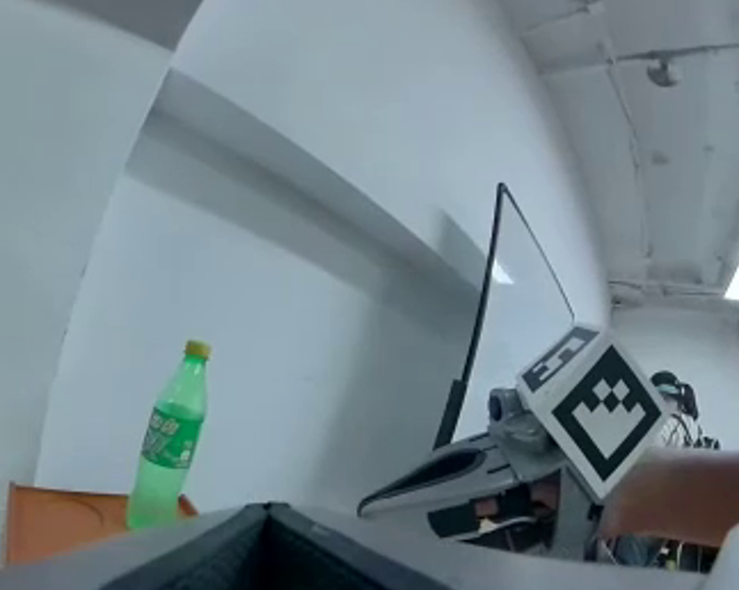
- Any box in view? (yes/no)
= Yes.
